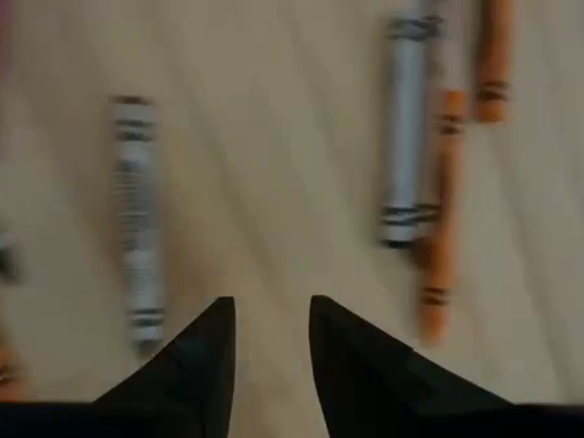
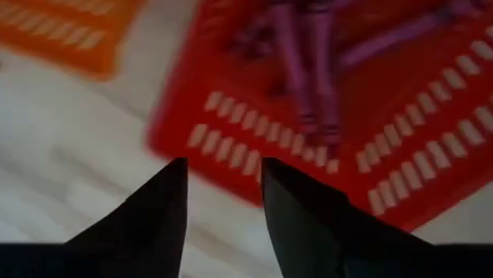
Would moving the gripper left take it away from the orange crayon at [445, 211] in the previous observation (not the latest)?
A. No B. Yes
B. Yes
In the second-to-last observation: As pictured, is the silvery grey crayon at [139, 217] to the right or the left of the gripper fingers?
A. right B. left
B. left
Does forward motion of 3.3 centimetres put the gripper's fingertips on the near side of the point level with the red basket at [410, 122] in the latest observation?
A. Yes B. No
A. Yes
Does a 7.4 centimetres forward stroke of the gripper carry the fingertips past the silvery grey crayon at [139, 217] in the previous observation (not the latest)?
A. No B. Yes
B. Yes
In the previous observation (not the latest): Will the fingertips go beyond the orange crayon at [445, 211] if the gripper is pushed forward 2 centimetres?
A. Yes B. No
B. No
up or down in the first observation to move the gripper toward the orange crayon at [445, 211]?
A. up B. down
A. up
